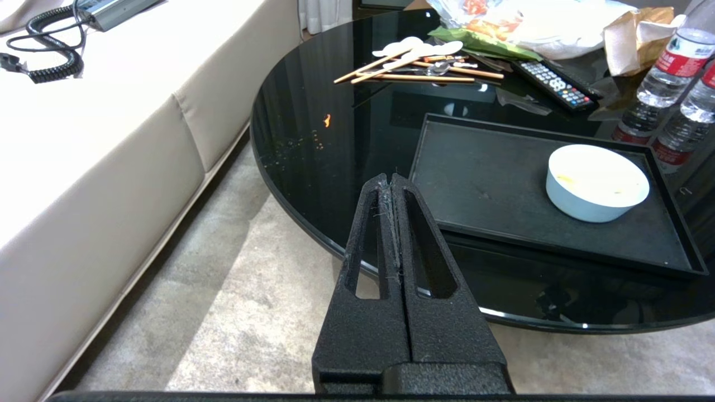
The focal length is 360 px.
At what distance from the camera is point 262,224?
109.9cm

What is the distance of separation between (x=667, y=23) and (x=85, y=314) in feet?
4.12

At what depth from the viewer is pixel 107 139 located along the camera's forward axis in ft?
2.34

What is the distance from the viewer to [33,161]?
66.2 centimetres

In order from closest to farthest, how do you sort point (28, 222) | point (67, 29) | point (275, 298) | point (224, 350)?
1. point (28, 222)
2. point (224, 350)
3. point (275, 298)
4. point (67, 29)

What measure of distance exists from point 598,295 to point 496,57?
0.59 meters

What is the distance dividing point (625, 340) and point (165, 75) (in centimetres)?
122.9

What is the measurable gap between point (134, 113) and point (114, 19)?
0.48 meters

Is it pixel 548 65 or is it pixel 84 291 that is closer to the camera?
pixel 84 291

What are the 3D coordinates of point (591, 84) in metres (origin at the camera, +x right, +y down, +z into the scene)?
(0.482, -0.263, 0.766)

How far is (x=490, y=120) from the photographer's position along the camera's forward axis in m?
0.67

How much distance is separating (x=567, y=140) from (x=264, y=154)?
0.50 metres

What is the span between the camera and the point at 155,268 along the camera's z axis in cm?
100.0

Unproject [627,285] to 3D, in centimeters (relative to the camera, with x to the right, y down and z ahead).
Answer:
(31.3, 8.7, 43.2)

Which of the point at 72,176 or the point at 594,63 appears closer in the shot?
the point at 72,176

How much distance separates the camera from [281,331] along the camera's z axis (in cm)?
87.1

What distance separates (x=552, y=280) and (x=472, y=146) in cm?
25.7

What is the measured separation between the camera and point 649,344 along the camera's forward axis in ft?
2.74

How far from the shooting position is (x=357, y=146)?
2.053 feet

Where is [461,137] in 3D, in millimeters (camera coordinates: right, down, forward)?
(171, -122, 624)

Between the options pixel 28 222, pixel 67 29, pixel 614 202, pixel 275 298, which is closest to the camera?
pixel 614 202

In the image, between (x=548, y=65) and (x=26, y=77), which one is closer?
(x=548, y=65)

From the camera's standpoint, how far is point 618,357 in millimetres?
815
